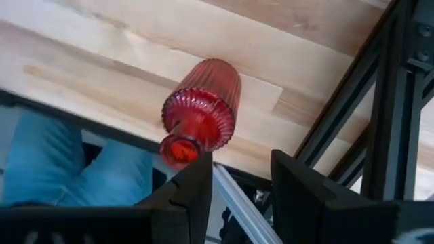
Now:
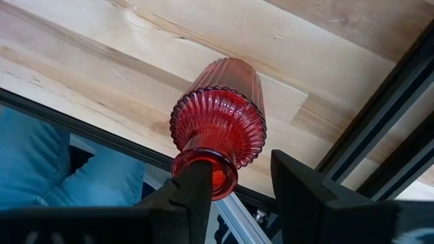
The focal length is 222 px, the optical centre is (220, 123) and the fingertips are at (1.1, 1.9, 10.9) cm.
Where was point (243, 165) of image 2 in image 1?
[216, 148]
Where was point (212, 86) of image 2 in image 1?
[190, 87]
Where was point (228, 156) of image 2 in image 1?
[201, 140]
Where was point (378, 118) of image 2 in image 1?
[341, 105]
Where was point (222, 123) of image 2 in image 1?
[197, 116]
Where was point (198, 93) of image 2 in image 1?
[180, 93]
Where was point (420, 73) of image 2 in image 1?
[370, 65]
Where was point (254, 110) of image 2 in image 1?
[222, 105]
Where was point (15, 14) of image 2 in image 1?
[40, 40]
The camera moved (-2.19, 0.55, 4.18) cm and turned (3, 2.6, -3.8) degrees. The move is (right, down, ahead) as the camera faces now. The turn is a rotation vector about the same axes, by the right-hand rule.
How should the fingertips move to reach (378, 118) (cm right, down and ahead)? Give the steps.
Same point in image 1: (341, 105)
Lens distortion: small
Without the rotation = (341, 105) rotated by (-3, -2.6, 3.8) degrees = (329, 124)
Parallax in x = 329 - 378 = -49 px
Pixels from centre = 329 - 220 = 109 px
Depth = (focal length * move right - pixels from centre * move ahead) / parallax = (222 * (-2.19) - 109 * 4.18) / (-49) = (-486.18 - 455.62) / (-49) = -941.8 / (-49) = 19.2 cm
Right of the camera = (x - centre x) * depth / focal length = (378 - 220) * 19.2 / 222 = 13.7 cm
Down from the camera = (y - centre y) * depth / focal length = (118 - 123) * 19.2 / 222 = -0.4 cm
From the fingertips = (right, down, depth) - fingertips = (13.7, -0.4, 19.2) - (1.1, 1.9, 10.9) = (12.6, -2.3, 8.3) cm
Is that point where the fingertips would close? no
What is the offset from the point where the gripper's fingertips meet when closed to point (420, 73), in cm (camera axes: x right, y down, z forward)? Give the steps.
Same point in image 1: (370, 65)
Lens distortion: small
Without the rotation = (370, 65) rotated by (-3, -2.6, 3.8) degrees = (357, 88)
Parallax in x = 357 - 420 = -63 px
Pixels from centre = 357 - 220 = 137 px
Depth = (focal length * move right - pixels from centre * move ahead) / parallax = (222 * (-2.19) - 137 * 4.18) / (-63) = (-486.18 - 572.66) / (-63) = -1058.84 / (-63) = 16.8 cm
Right of the camera: about 15.3 cm
Down from the camera: about -3.8 cm
From the fingertips = (right, down, depth) - fingertips = (15.3, -3.8, 16.8) - (1.1, 1.9, 10.9) = (14.2, -5.7, 5.9) cm
Is that point where the fingertips would close? no
